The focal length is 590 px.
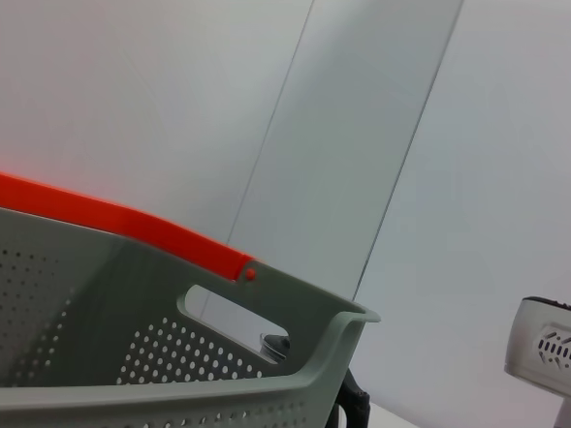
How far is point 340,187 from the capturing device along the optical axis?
80.1 cm

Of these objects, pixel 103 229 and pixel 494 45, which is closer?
pixel 103 229

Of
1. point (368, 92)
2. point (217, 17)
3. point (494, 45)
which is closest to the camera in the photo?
point (217, 17)

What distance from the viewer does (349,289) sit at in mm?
919

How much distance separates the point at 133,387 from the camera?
0.209 meters

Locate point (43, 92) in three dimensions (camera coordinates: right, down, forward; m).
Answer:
(-0.172, -0.087, 0.425)

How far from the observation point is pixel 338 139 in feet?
2.496

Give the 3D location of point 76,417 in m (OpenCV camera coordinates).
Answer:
(-0.066, 0.065, 0.188)

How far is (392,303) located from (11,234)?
642 millimetres

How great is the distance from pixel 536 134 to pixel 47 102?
0.686m

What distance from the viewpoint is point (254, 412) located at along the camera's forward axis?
276mm

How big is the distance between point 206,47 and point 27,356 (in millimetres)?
298

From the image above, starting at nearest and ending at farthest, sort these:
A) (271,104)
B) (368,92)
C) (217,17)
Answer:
(217,17) < (271,104) < (368,92)

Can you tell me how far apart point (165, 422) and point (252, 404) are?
2.18 inches

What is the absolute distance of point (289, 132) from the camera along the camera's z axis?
67.1 centimetres

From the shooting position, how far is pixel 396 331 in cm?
92.8

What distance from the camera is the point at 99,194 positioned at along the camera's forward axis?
487 mm

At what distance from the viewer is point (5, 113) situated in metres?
0.407

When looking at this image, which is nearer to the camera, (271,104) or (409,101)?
(271,104)

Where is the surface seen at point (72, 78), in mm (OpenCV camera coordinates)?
(-157, -99, 439)

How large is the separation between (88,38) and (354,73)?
1.253ft

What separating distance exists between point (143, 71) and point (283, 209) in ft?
0.896

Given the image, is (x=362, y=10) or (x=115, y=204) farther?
(x=362, y=10)
